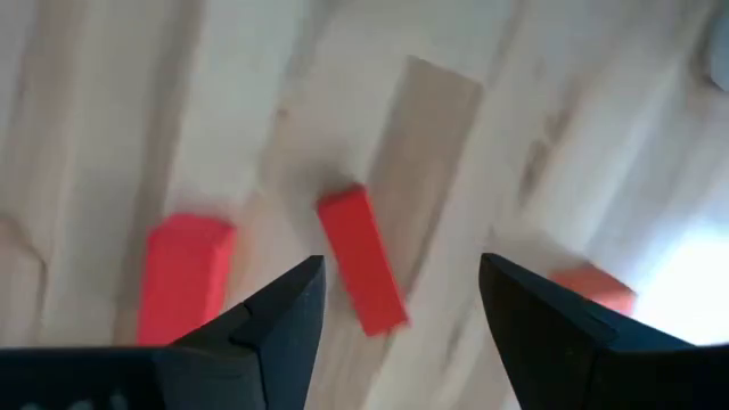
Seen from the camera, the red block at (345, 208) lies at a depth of 176 millimetres.
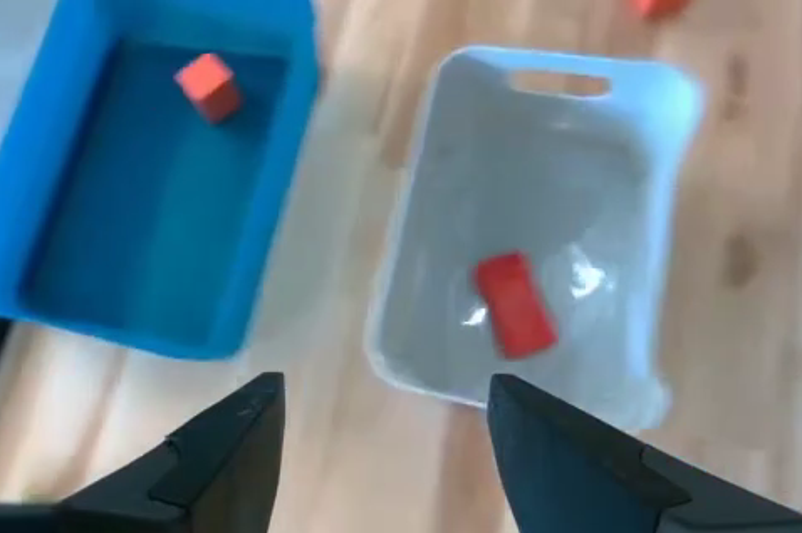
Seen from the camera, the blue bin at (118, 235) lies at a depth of 397 millimetres.
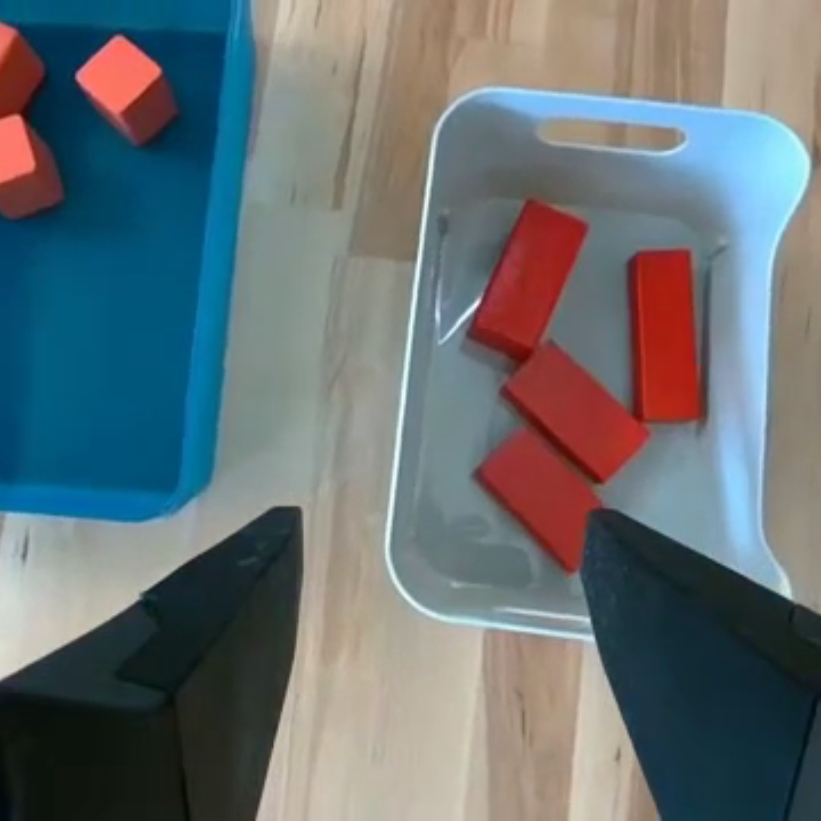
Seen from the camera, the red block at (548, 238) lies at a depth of 312 millimetres.
